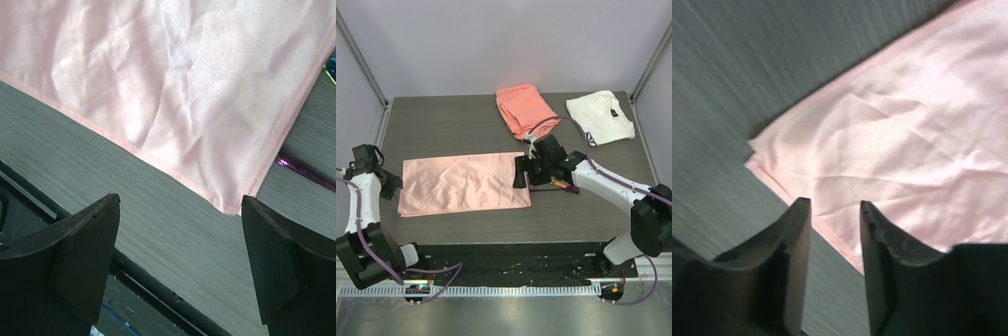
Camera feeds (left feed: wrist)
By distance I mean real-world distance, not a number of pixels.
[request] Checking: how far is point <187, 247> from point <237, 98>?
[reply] approx. 0.155 m
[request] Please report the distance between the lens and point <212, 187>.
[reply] approx. 0.244 m
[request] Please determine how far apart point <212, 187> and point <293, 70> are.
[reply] approx. 0.114 m
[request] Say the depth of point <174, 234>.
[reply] approx. 0.281 m
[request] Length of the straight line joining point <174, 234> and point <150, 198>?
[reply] approx. 0.044 m
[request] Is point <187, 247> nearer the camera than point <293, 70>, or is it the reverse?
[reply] point <293, 70>
